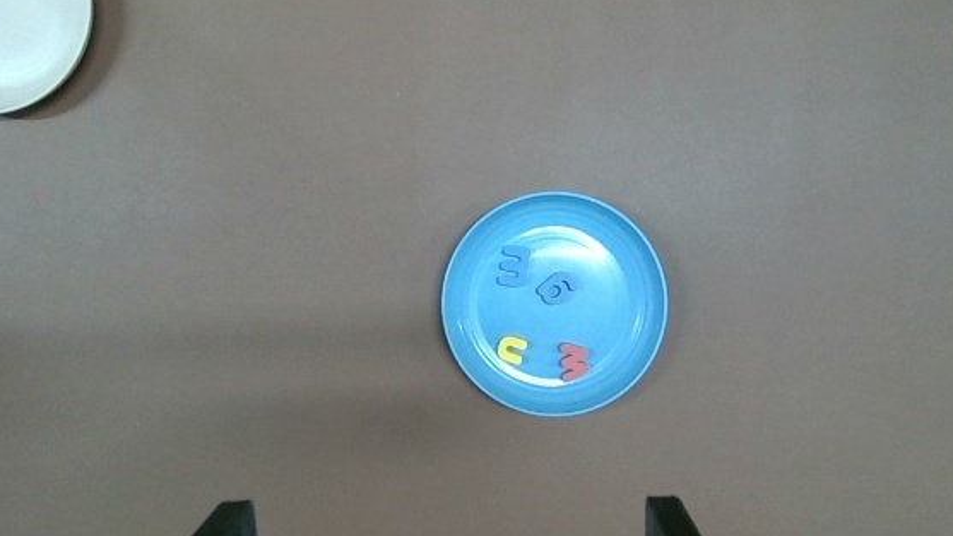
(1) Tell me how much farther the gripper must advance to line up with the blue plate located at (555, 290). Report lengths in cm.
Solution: In the pointing direction, the distance still to close between the jaws and the blue plate is 43.3 cm.
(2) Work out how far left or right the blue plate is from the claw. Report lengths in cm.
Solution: With respect to the gripper tips, the lateral displacement of the blue plate is 6.8 cm right.
